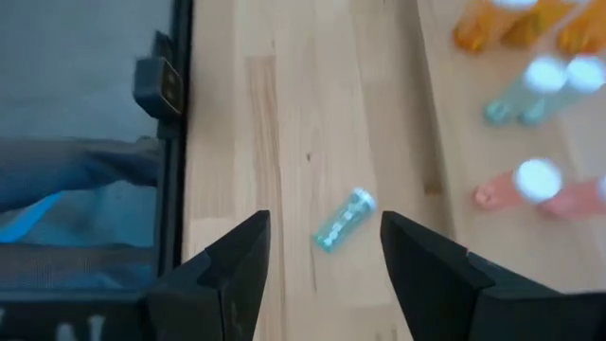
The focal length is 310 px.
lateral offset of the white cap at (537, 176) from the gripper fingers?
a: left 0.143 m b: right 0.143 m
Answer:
b
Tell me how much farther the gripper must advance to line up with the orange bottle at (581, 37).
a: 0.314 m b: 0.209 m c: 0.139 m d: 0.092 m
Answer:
b
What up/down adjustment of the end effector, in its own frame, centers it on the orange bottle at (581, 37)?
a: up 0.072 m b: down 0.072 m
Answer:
a
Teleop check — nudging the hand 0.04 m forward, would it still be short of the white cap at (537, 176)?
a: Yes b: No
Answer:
a
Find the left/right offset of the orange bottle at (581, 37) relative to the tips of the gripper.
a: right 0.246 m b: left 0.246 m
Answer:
a
